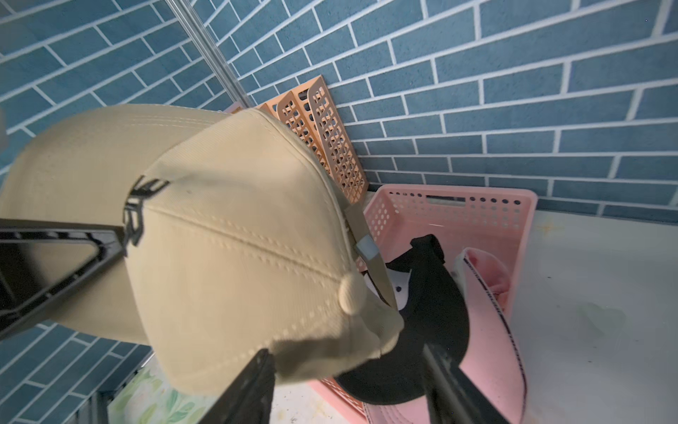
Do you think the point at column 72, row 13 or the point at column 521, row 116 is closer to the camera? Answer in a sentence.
That would be the point at column 521, row 116.

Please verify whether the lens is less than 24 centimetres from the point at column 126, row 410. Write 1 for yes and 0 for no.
0

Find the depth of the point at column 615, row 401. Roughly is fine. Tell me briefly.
Depth: 24 centimetres.

